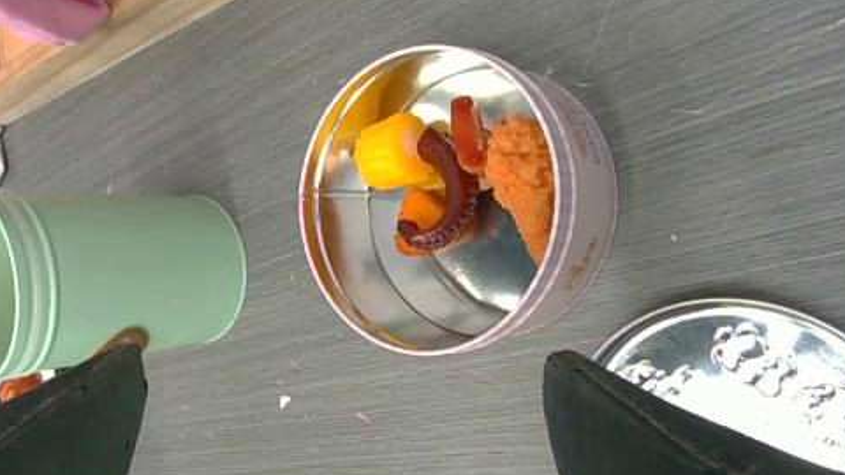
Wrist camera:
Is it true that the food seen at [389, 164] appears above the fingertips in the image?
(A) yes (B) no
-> A
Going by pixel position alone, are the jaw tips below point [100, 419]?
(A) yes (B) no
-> B
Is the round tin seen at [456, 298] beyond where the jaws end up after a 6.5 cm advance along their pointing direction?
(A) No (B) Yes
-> B
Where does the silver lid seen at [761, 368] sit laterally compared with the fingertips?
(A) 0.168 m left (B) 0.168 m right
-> B
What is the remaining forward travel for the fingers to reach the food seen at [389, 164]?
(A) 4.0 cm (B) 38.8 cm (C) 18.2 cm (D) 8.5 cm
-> C
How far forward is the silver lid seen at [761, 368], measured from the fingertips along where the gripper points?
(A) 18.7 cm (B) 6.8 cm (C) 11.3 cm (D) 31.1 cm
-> B
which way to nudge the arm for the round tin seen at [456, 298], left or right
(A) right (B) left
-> A
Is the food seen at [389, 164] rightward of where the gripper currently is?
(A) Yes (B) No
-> A
